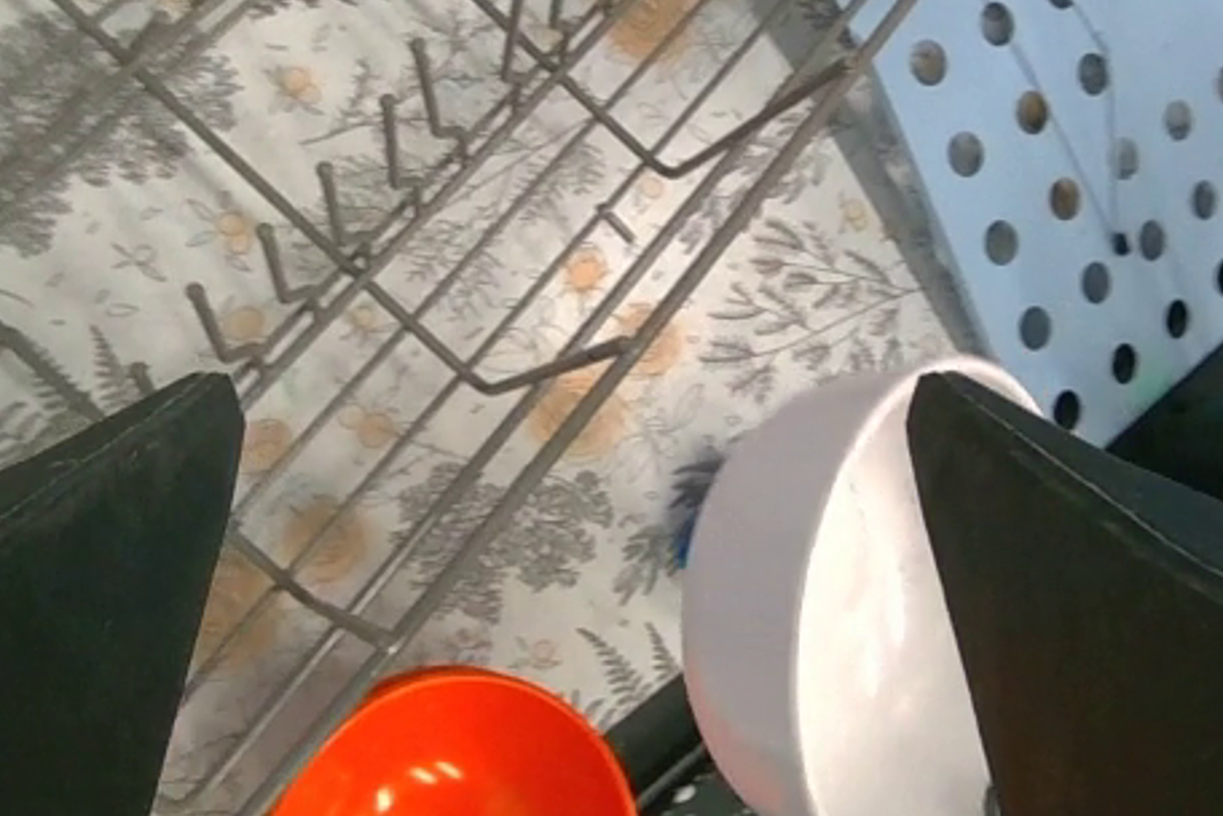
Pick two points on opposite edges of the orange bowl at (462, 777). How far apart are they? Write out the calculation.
Actual size ~ 9.4 cm
Edge pixels: (304, 769), (620, 769)
Size in pixels = 620 - 304 = 316 px
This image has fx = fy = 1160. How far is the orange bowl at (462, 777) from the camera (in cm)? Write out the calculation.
Distance = focal length * actual size / size in pixels = 1160 * 9.4 / 316 = 34.5 cm
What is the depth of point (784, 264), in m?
0.500
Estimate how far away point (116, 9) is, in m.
0.419
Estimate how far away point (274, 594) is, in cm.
39.5
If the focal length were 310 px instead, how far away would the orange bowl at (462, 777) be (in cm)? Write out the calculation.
Distance = focal length * actual size / size in pixels = 310 * 9.4 / 316 = 9.2 cm
